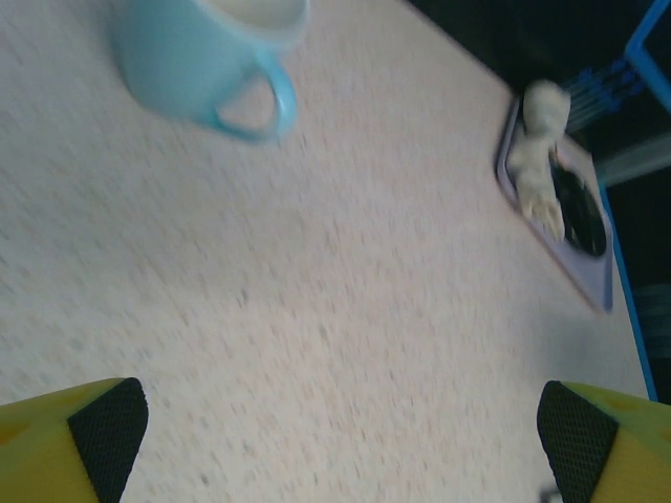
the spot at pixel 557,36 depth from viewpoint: 56 cm
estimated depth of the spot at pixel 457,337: 39 cm
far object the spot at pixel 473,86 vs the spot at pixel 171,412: the spot at pixel 473,86
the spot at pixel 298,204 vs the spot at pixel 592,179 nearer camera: the spot at pixel 298,204
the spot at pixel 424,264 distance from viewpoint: 38 cm
